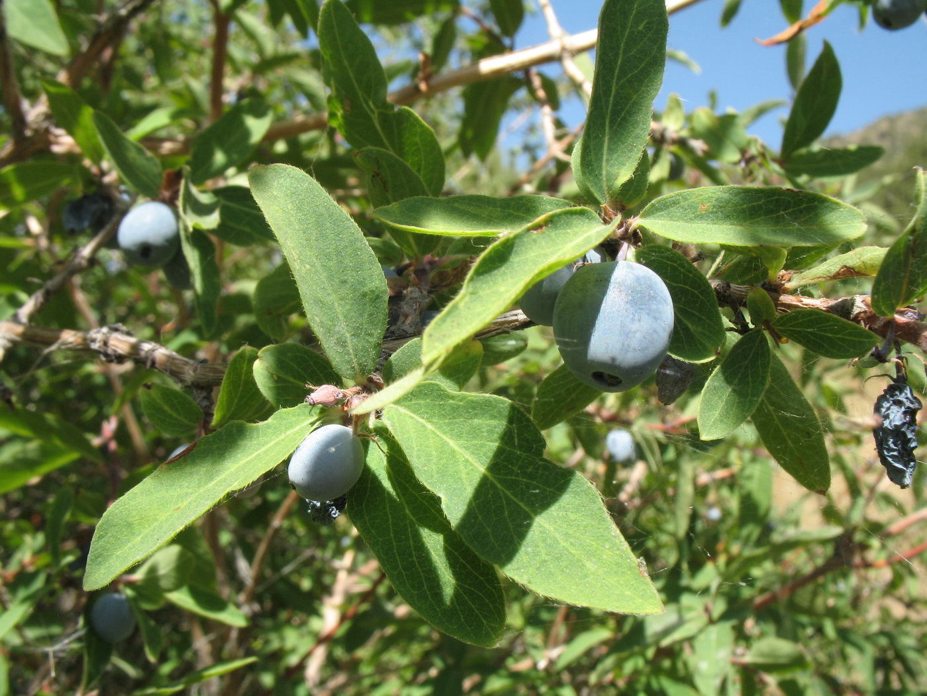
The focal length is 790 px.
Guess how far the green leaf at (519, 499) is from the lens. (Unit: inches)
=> 2.6 inches
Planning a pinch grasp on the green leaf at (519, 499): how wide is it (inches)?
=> 0.4 inches
